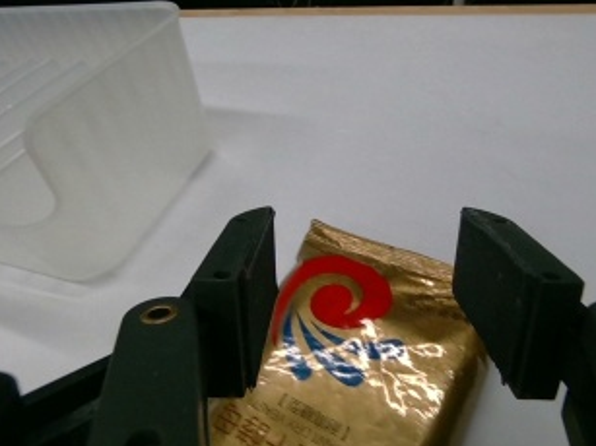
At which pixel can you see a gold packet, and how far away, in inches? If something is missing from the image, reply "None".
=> (360, 365), 5.8 inches
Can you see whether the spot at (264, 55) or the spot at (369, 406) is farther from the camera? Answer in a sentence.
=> I'd go with the spot at (264, 55).
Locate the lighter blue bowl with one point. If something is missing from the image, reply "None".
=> None
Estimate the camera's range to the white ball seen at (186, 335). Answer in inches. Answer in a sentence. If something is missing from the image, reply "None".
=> None
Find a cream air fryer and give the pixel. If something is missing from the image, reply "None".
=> None
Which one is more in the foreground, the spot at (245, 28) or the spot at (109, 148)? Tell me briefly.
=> The spot at (109, 148).
